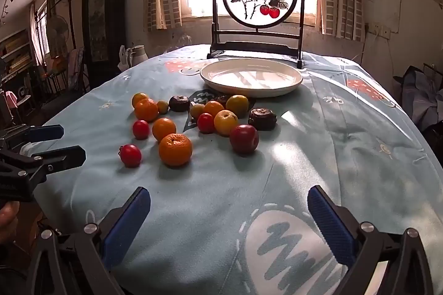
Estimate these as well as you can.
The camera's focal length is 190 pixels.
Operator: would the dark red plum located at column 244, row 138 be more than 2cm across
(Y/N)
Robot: Y
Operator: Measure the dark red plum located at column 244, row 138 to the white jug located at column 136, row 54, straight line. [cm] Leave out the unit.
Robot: 119
